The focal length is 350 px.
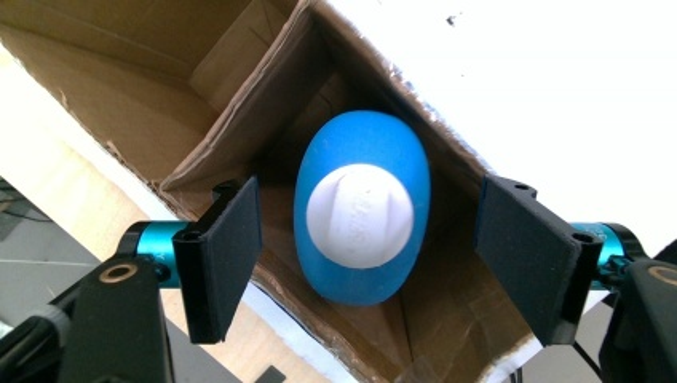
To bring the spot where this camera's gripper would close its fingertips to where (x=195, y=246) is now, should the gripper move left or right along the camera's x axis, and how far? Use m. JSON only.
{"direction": "left", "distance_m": 0.038}

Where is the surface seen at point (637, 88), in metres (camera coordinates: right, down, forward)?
(0.231, -0.080, 0.265)

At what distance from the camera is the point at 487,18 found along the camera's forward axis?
26.7 cm

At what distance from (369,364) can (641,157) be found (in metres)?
0.276

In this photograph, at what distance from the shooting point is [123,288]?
0.200ft

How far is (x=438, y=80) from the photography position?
0.910ft

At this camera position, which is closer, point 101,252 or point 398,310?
point 398,310

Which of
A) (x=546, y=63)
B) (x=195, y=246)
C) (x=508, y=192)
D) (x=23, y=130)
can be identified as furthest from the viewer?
(x=23, y=130)

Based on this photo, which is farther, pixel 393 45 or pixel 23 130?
pixel 23 130

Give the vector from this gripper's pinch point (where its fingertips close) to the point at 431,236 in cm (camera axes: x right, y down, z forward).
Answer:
(6.9, 3.1, 18.1)

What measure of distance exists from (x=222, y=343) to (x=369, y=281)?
29.0 centimetres

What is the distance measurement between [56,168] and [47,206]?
44 millimetres

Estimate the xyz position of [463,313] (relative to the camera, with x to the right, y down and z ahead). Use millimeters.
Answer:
(68, 66, 188)

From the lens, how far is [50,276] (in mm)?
1175

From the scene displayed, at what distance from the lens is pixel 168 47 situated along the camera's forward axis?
9.59 inches

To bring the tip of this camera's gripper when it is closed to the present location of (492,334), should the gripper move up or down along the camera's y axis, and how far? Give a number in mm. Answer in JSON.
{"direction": "down", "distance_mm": 59}

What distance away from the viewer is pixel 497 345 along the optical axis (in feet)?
0.501

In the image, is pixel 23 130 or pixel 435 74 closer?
pixel 435 74

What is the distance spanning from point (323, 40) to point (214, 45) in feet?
0.504

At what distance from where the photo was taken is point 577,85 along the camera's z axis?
269 millimetres

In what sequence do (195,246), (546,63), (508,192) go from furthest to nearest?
(546,63) → (508,192) → (195,246)

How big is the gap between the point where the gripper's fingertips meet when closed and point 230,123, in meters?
0.066

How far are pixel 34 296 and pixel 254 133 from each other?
58.30 inches

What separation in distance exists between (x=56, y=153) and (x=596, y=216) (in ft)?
1.645

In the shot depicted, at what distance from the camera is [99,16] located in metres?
0.180

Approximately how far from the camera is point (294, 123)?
0.950ft

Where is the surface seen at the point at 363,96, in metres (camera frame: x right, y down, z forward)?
(0.019, -0.075, 0.272)
